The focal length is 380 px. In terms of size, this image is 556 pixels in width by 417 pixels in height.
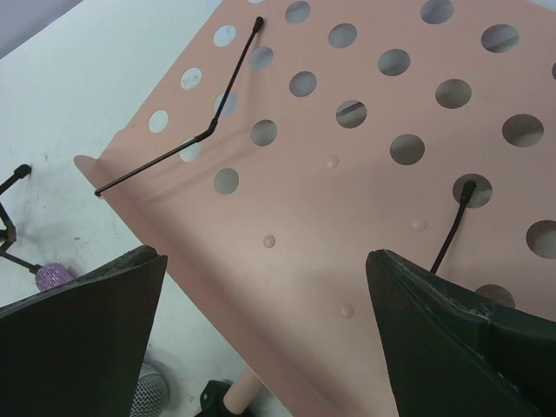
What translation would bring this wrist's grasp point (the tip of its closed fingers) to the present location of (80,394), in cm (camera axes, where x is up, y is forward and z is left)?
(-2.5, -6.5, 3.9)

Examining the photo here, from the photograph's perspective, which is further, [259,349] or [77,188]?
[77,188]

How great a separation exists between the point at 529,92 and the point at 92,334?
24.1 cm

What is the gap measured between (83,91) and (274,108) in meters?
0.372

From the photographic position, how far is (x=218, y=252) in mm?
258

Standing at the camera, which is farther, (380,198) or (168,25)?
(168,25)

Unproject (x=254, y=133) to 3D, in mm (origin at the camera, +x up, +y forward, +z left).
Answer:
(53, 268, 17)

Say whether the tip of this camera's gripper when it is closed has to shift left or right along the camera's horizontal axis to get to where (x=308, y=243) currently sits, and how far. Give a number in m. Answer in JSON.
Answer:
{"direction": "right", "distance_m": 0.025}

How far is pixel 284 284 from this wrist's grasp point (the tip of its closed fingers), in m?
0.093

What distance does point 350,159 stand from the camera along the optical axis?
238 mm

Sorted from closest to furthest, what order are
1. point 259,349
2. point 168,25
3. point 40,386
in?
point 40,386, point 259,349, point 168,25

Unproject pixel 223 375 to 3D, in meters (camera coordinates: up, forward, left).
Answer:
(-0.147, 0.331, 0.048)

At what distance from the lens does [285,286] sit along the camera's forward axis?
236 mm

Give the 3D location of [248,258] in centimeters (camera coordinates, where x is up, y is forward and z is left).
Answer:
(-3.3, 24.9, 1.9)

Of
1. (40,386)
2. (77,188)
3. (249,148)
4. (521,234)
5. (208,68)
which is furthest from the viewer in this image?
(77,188)

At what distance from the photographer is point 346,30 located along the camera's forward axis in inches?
10.29

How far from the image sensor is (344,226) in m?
0.231

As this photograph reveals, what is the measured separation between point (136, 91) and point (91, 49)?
0.136 meters

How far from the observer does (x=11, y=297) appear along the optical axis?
53.8 centimetres

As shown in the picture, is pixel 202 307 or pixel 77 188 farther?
pixel 77 188

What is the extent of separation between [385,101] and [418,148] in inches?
1.44

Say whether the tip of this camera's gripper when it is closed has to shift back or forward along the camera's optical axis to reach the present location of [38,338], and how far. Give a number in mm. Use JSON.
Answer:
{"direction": "back", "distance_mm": 81}

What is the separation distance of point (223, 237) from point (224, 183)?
3.8 cm

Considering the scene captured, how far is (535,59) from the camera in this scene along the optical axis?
0.214 metres

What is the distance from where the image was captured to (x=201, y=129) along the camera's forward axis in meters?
0.282

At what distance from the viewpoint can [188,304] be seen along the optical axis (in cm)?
36.2
